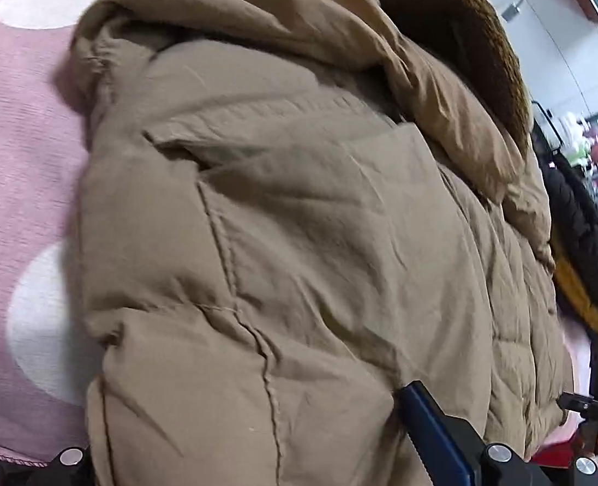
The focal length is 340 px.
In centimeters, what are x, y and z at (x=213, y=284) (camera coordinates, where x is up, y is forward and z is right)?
(-1.0, 8.4, -2.2)

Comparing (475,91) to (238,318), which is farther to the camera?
(475,91)

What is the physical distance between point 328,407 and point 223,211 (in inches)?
2.44

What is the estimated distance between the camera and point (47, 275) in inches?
3.81

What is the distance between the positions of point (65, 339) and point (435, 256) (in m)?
0.14

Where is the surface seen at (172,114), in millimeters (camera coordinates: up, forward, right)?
(44, 101, -41)

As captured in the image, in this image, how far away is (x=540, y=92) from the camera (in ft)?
4.07

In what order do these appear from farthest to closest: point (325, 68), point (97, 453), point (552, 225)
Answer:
point (552, 225), point (325, 68), point (97, 453)

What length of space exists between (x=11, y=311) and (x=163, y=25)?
0.14 m

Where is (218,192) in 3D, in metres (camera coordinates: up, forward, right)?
(0.015, 0.096, -0.023)

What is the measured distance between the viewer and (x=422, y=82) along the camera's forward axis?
0.555ft

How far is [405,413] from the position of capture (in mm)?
94

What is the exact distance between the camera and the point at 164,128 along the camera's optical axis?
9.8 cm

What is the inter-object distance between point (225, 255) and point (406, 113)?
0.485ft

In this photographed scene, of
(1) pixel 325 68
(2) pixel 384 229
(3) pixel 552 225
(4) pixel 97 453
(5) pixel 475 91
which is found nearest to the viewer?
(4) pixel 97 453

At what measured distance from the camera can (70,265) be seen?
0.10m

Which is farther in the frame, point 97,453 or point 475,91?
point 475,91

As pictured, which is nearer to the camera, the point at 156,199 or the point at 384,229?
the point at 156,199

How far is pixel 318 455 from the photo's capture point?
0.254ft

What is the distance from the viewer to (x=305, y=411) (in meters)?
0.08

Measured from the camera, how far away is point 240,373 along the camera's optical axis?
3.04 inches

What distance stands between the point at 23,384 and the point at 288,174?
0.12 meters

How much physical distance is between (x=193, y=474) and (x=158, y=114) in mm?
106
